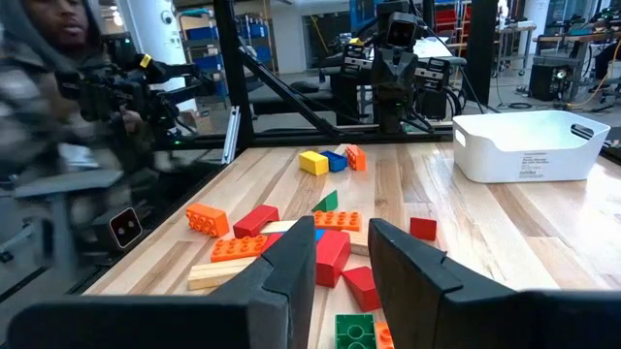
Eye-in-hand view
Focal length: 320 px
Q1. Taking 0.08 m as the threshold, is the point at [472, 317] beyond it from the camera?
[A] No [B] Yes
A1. A

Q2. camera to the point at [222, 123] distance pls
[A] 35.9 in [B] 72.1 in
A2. A

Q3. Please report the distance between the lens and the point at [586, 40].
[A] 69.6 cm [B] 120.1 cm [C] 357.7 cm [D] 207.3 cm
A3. C

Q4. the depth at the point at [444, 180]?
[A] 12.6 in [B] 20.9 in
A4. B

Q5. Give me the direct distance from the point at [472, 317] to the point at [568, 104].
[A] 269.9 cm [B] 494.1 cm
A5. B

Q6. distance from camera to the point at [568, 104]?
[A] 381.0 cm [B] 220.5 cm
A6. A

